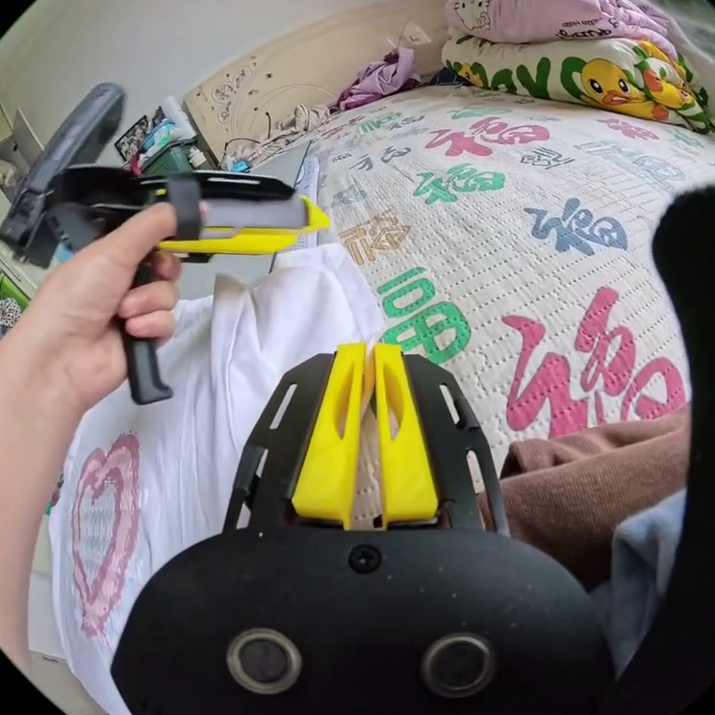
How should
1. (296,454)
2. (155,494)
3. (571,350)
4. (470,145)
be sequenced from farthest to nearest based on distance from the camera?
1. (470,145)
2. (155,494)
3. (571,350)
4. (296,454)

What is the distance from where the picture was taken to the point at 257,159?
1.118m

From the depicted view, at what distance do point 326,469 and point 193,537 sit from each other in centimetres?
17.7

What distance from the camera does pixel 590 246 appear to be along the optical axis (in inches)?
6.34

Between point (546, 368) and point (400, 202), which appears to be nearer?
point (546, 368)

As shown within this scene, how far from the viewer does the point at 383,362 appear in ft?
0.349

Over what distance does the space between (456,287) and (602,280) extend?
11.6cm

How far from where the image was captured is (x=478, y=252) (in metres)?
0.206

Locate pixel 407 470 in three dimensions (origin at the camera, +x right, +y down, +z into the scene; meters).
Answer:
(0.013, 0.030, 0.067)

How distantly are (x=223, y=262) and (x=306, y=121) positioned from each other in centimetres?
125.3

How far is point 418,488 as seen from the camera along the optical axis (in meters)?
0.063

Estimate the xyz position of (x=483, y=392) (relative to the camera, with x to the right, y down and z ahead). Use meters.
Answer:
(0.075, 0.021, 0.151)

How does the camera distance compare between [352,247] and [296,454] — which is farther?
[352,247]

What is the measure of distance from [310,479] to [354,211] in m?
0.352

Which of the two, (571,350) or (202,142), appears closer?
(571,350)

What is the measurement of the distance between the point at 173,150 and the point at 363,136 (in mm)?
1428

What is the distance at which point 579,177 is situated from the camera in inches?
8.20

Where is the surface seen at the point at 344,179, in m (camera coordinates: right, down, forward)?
(-0.025, -0.317, 0.425)

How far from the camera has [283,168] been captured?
2.312ft

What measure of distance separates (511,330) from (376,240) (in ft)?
0.585

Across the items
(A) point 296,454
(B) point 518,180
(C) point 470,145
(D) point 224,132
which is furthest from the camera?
(D) point 224,132

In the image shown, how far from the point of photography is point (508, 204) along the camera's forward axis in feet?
0.734

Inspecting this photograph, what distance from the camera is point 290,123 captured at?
1.121 meters
